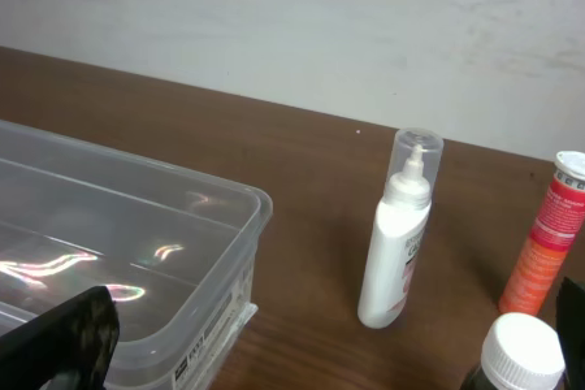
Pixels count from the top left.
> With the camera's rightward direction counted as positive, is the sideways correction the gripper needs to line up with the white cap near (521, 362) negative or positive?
positive
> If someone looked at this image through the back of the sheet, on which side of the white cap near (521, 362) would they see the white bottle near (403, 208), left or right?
right
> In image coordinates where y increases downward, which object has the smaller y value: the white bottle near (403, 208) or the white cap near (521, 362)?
the white bottle
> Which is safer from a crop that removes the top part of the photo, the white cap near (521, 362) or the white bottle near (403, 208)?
the white cap
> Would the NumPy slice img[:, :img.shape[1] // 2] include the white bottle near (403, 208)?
no
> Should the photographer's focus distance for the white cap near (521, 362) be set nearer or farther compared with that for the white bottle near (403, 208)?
nearer
